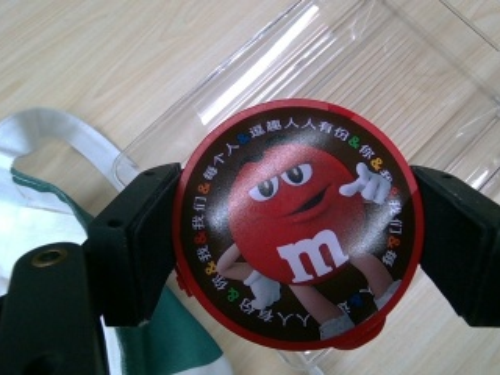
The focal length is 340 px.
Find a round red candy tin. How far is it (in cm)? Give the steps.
Position in the image: (297, 224)
Opposite edges: (298, 100), (298, 349)
Size in the image = 349 - 100 = 249 px
Physical size ≈ 5.8 cm
Depth = focal length × physical size / size in the image = 340 × 5.8 / 249 = 7.9 cm
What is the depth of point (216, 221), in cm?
8.0
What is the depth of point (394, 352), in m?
0.250
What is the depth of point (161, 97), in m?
0.281
